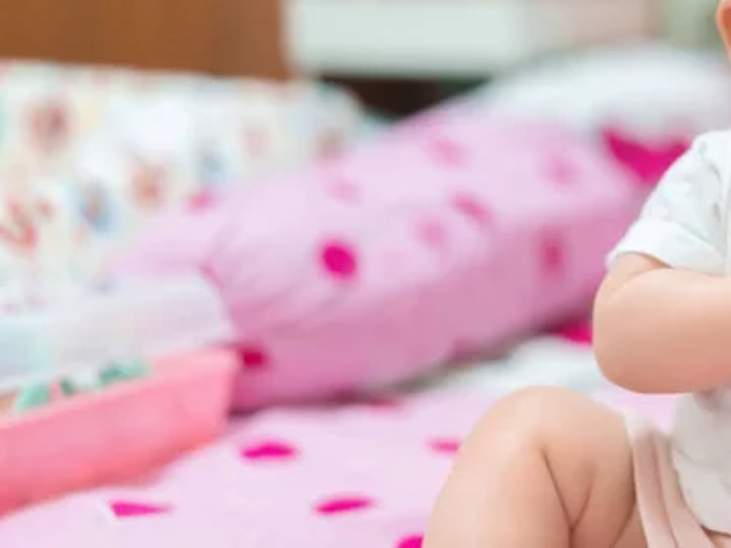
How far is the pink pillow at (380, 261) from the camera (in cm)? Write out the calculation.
Opposite edges: (120, 268), (641, 188)
Real span: about 29.4 cm
Span in pixels = sqrt((641 - 120)^2 + (268 - 188)^2) = 527 px
Focal length: about 2900 px
Distance = focal length * real span / span in pixels = 2900 * 29.4 / 527 = 161.8 cm
